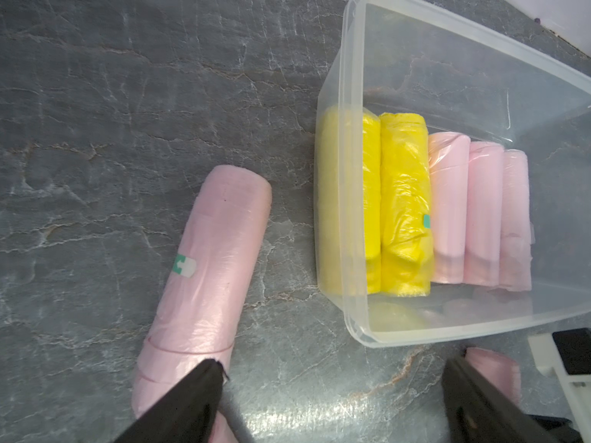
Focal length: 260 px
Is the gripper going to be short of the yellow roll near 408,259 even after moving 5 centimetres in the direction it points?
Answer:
yes
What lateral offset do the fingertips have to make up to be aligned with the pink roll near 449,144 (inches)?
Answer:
4.3 right
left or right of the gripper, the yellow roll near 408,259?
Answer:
right
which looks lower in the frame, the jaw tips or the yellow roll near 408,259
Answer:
the jaw tips
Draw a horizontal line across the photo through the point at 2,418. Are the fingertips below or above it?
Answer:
above
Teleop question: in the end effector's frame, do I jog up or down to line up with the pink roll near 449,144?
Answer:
up
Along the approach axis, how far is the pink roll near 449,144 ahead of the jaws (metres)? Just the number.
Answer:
0.173
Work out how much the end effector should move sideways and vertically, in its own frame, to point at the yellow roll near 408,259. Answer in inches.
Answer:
2.5 right and 0.9 down
